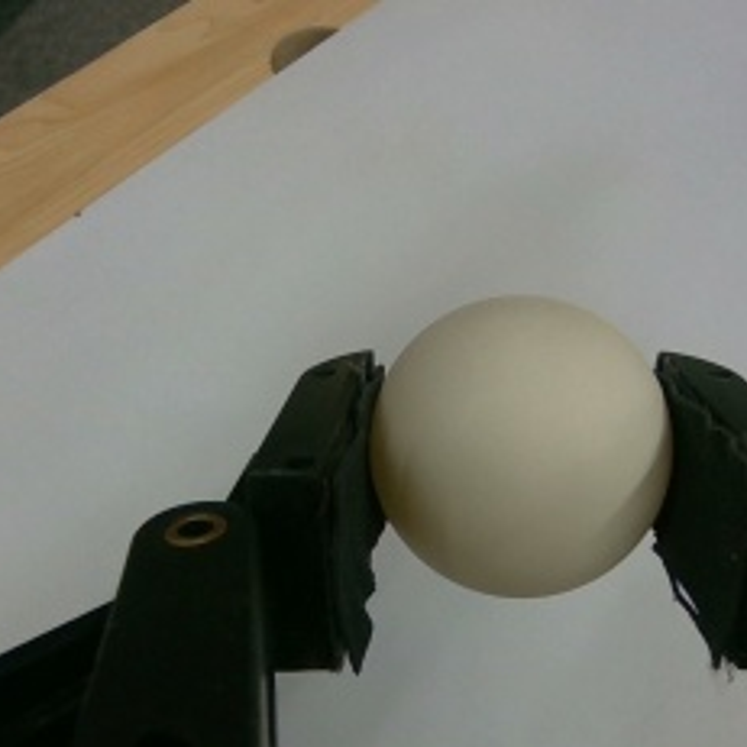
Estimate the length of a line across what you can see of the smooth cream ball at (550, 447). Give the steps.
Real size ≈ 3.8 cm
Edge pixels: (373, 447), (671, 447)
Apparent size = 671 - 373 = 298 px
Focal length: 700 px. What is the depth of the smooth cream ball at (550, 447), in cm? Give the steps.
Distance = focal length * real size / apparent size = 700 * 3.8 / 298 = 8.9 cm
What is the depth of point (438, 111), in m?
0.317
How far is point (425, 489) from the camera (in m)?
0.085
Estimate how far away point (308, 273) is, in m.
0.274
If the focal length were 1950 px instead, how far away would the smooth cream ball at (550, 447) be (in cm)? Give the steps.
Distance = focal length * real size / apparent size = 1950 * 3.8 / 298 = 24.9 cm
